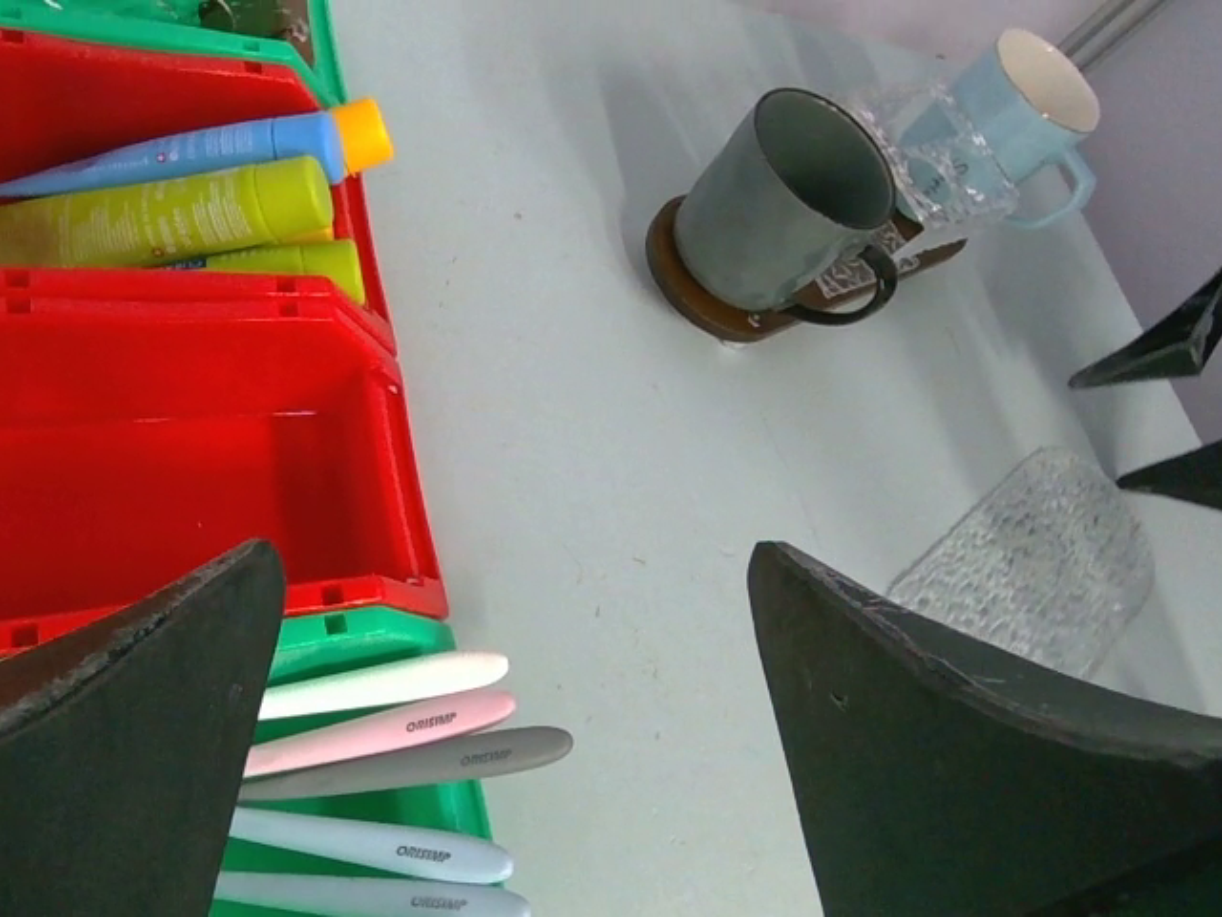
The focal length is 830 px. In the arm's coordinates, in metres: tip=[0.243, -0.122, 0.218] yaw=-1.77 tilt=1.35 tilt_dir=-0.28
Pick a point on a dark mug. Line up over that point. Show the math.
Dark mug: at (760, 191)
Where the gripper would land: (344, 715)
Offset right in the image ≈ 0.171 m
Offset up in the image ≈ 0.252 m
Image right, in the arm's axes = (cos(yaw), sin(yaw)) = (cos(-1.77), sin(-1.77)) = (-0.198, -0.980)
Image up, in the arm's axes = (-sin(yaw), cos(yaw)) = (0.980, -0.198)
Move = offset right * image right + offset up * image up = 0.171 * (-0.198, -0.980) + 0.252 * (0.980, -0.198) = (0.213, -0.217) m
New position = tip + move = (0.243, -0.122) + (0.213, -0.217) = (0.456, -0.339) m
Distance to move = sqrt(0.213^2 + (-0.217)^2) = 0.304 m
Lined up already (within 0.02 m)? 0.304 >= 0.02, so no
